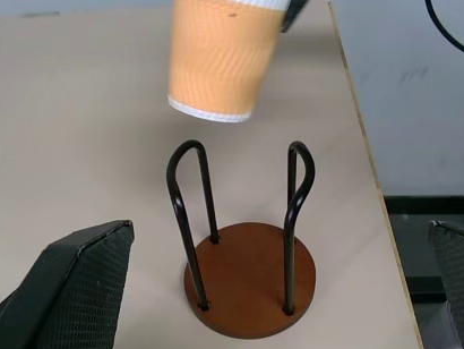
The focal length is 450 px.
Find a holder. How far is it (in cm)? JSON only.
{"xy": [259, 270], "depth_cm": 35.7}
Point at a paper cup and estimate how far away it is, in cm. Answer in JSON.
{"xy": [231, 0], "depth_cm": 24.9}
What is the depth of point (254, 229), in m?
0.385
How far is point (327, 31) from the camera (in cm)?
57.5
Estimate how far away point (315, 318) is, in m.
0.330
